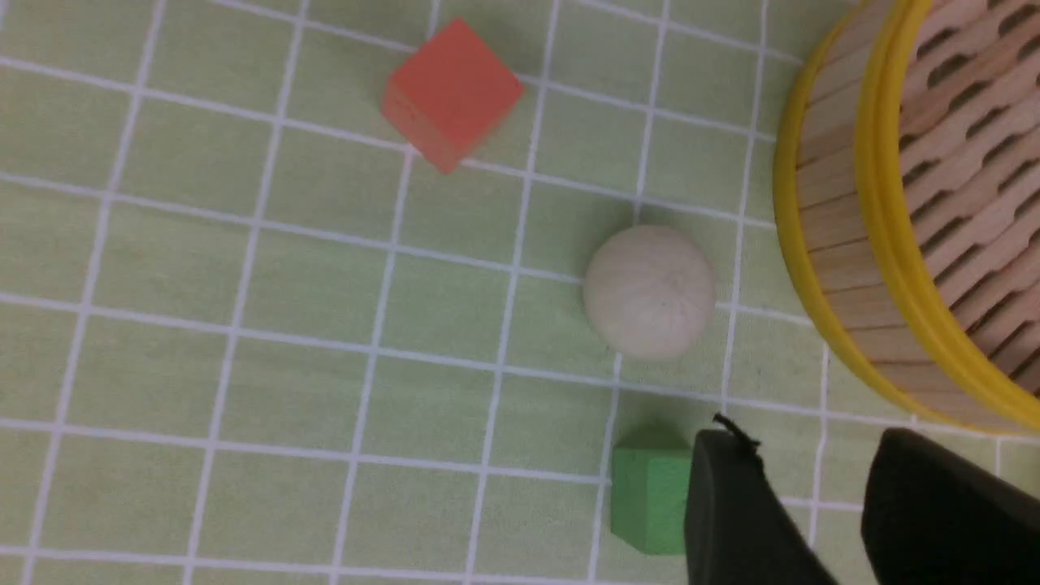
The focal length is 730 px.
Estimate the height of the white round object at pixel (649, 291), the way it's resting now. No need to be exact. 4 centimeters
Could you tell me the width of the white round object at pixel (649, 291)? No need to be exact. 5 centimeters
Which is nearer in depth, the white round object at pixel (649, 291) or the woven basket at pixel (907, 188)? the white round object
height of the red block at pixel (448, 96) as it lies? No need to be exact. 4 centimeters
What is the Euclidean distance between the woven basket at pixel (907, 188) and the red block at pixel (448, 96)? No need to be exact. 20 centimeters
